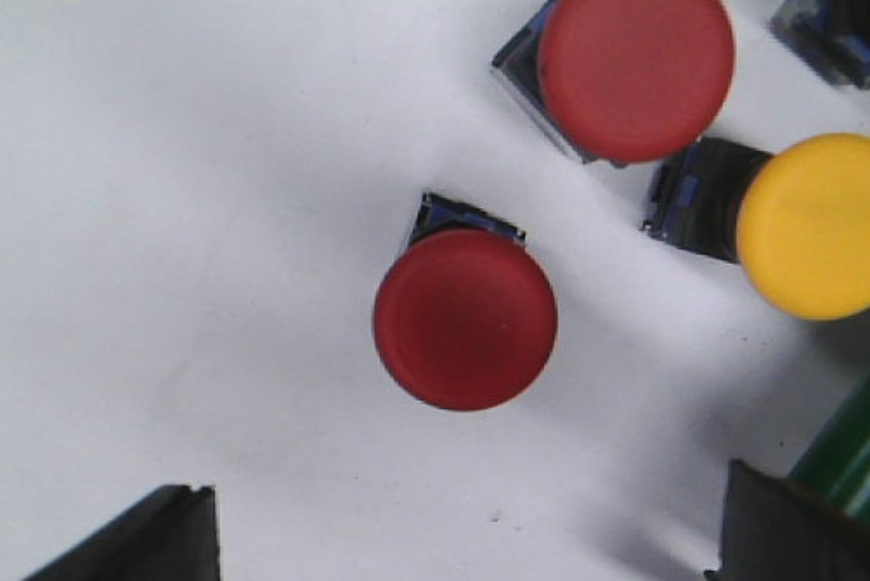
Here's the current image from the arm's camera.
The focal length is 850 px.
1. Tell me if the red button @ (463,311) would slide into a 5.3 cm opening without touching the sides.
yes
